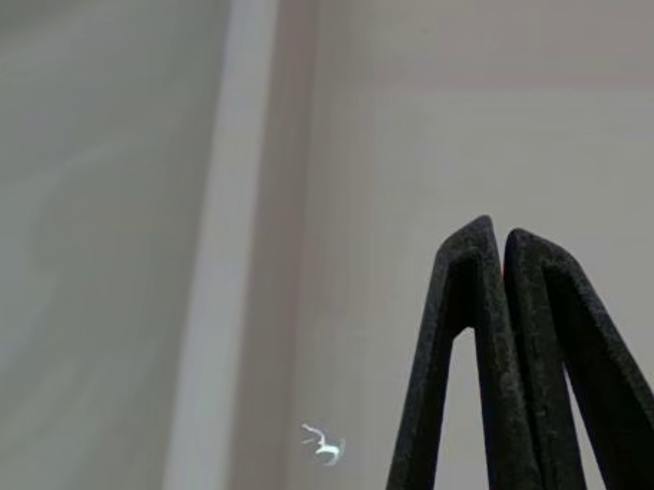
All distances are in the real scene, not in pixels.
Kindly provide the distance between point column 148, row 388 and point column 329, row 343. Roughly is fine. Approximately 65 millimeters.
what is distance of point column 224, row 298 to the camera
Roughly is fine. Approximately 245 millimeters.
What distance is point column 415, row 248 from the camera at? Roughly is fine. Approximately 312 millimeters.
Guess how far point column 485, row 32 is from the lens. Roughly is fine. Approximately 363 millimeters.
